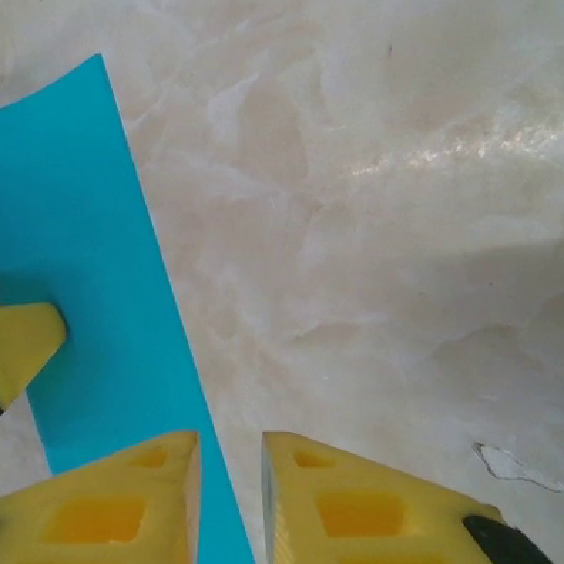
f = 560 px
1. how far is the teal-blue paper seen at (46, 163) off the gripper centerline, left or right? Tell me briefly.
Maybe 6.9 cm to the left.
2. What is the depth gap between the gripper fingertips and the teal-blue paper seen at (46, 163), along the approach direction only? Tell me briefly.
Still 13.7 cm.
